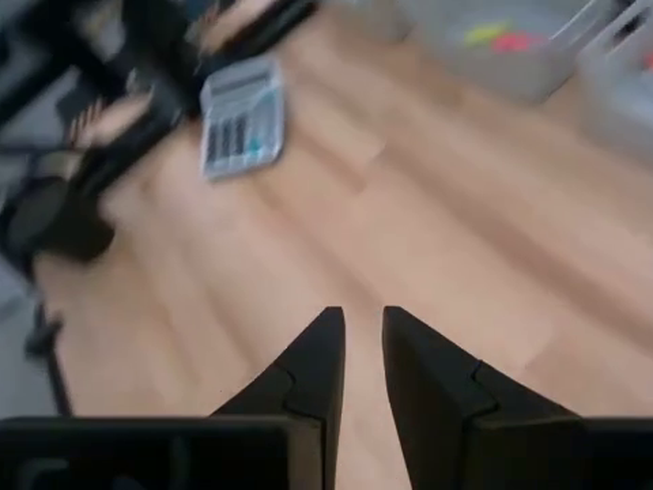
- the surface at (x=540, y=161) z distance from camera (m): 0.432
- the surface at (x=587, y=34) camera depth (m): 0.402
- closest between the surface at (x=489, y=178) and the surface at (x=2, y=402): surface at (x=489, y=178)
